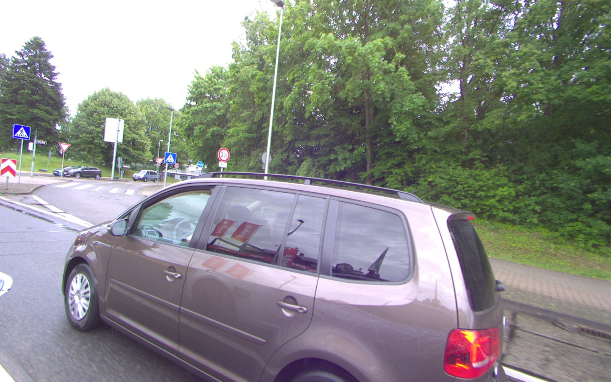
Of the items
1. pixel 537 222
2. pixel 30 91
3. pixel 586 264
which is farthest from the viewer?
pixel 30 91

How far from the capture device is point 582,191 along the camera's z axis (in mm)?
11653

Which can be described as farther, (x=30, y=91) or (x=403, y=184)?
(x=30, y=91)

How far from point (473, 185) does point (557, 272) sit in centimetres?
489

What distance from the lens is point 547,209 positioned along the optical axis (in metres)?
12.6

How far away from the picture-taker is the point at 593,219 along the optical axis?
11688 mm

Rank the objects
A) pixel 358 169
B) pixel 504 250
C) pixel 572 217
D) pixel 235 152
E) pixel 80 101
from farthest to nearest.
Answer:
pixel 80 101, pixel 235 152, pixel 358 169, pixel 504 250, pixel 572 217

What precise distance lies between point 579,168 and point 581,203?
56.0 inches

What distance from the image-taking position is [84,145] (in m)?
51.6

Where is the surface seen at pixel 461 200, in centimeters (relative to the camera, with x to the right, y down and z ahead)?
(742, 5, 1501)

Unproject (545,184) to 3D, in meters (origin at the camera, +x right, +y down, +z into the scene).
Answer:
(10.03, -0.62, 13.22)

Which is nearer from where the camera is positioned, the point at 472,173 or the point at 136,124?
the point at 472,173

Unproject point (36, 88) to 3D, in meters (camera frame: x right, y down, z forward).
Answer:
(-44.94, -17.69, 52.27)

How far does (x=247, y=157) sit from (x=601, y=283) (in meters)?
23.7

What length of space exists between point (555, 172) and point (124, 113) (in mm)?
61406

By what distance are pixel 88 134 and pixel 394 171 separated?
182 feet

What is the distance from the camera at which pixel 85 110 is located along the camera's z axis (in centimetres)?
5196

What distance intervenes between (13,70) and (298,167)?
56214 millimetres

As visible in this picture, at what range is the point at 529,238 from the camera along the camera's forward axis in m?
12.9

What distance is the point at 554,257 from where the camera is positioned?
11676 millimetres

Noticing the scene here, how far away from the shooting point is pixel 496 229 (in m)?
13.9

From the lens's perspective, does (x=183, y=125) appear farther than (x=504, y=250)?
Yes

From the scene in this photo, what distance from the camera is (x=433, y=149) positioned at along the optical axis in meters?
14.9
